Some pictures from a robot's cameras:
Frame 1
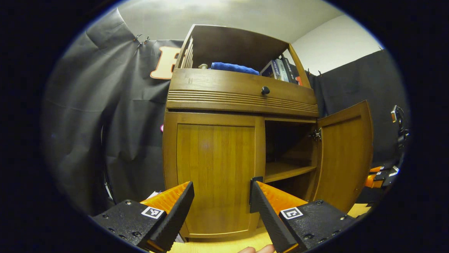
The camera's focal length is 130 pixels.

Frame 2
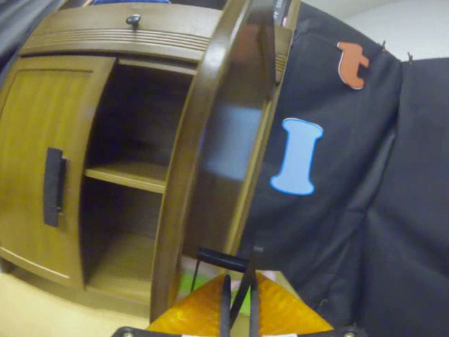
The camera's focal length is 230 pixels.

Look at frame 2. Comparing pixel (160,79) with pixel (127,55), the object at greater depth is pixel (160,79).
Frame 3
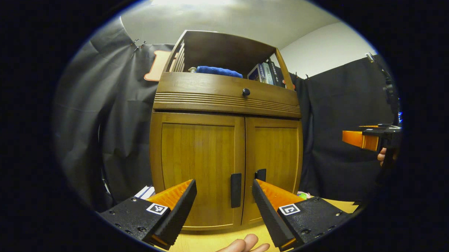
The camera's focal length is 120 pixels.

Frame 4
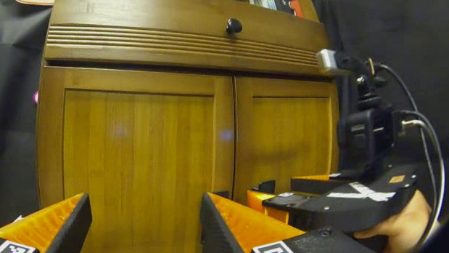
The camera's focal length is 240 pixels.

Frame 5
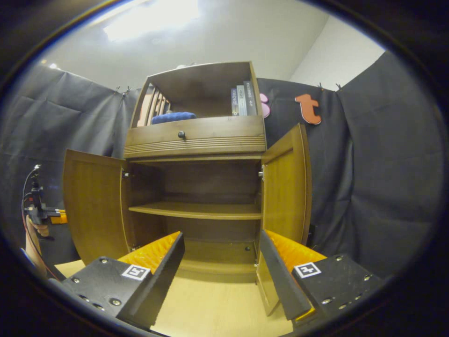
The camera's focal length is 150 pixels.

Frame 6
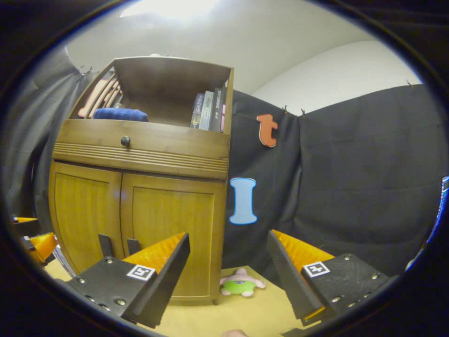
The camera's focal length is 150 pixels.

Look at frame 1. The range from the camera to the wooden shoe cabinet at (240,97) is 0.325 m.
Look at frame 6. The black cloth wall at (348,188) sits 0.599 m from the camera.
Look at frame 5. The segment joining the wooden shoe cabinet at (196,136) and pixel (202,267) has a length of 0.658 m.
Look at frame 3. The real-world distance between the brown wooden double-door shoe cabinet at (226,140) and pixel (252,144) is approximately 0.082 m.
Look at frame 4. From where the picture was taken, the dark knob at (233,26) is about 0.318 m away.
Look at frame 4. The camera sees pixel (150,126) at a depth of 0.281 m.
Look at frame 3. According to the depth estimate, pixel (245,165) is 0.324 m from the camera.
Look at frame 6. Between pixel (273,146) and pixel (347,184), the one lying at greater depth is pixel (273,146).
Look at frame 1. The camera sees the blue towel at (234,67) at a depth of 0.364 m.
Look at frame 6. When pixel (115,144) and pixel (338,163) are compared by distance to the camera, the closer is pixel (115,144).
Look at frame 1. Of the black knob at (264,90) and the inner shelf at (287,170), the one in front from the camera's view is the black knob.
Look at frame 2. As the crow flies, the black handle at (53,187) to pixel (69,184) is 0.033 m.
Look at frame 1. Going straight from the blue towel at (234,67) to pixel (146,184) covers 0.787 m.
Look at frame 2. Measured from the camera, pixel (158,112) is 0.635 m away.
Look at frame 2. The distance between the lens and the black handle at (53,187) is 0.276 m.
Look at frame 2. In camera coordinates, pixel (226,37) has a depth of 0.101 m.
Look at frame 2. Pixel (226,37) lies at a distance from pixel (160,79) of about 0.327 m.
